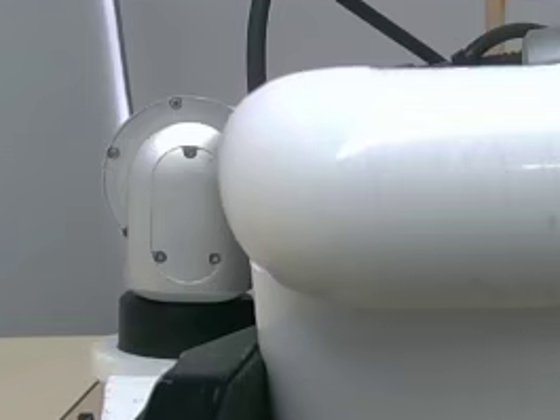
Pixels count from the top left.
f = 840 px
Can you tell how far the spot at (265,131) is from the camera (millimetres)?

Approximately 75 millimeters.

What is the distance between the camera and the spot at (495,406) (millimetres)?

It's roughly 82 millimeters from the lens.

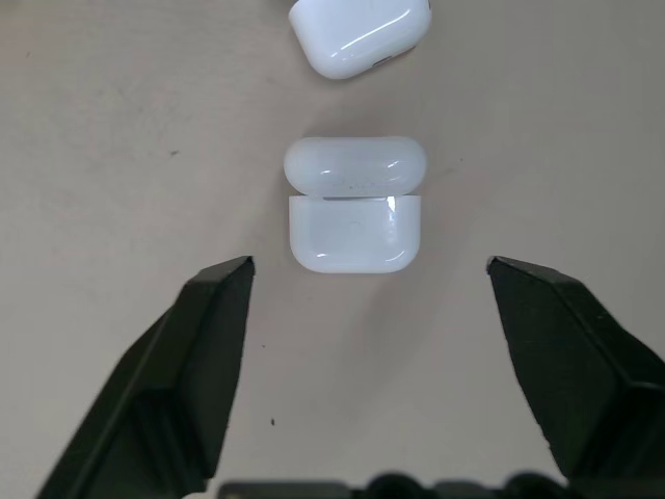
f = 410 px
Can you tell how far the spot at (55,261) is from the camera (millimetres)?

Approximately 159 millimeters.

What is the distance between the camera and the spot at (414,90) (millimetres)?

It's roughly 144 millimeters from the lens.

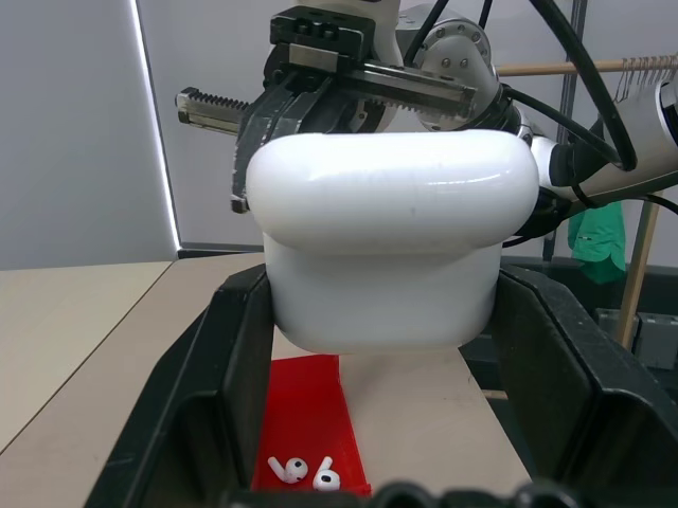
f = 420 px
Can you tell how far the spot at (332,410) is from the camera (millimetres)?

Approximately 321 millimeters.

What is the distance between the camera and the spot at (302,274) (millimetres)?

It's roughly 86 millimeters from the lens.

